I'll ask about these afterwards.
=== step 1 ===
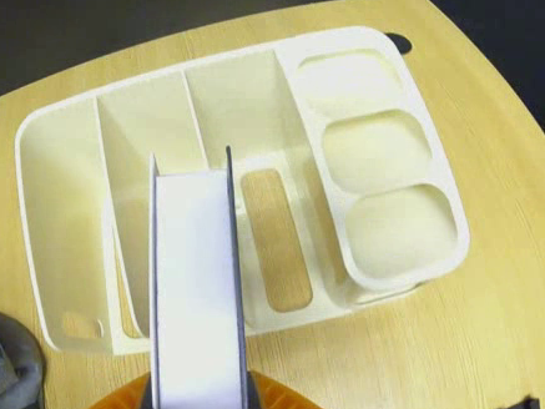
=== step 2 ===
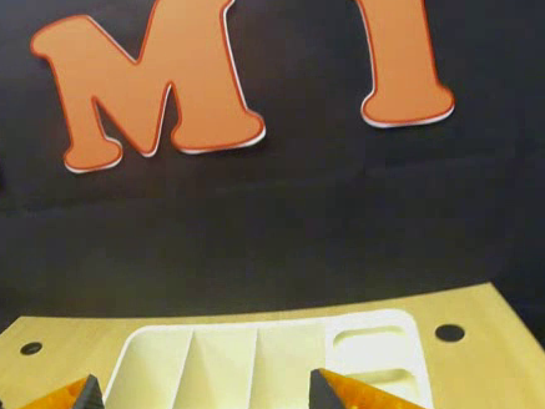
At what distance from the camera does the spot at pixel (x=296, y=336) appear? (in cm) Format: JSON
{"answer_cm": 44.3}
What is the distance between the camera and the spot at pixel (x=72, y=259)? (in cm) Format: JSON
{"answer_cm": 73.7}
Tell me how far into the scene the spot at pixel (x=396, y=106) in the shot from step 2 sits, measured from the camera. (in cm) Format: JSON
{"answer_cm": 58.4}
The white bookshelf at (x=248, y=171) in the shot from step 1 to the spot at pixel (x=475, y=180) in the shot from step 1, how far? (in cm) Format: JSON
{"answer_cm": 27.8}
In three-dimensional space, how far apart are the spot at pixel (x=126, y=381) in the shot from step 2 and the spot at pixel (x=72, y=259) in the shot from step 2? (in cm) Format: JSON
{"answer_cm": 40.8}
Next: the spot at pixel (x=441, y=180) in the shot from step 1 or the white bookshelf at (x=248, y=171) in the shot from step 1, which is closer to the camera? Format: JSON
{"answer": "spot at pixel (x=441, y=180) in the shot from step 1"}
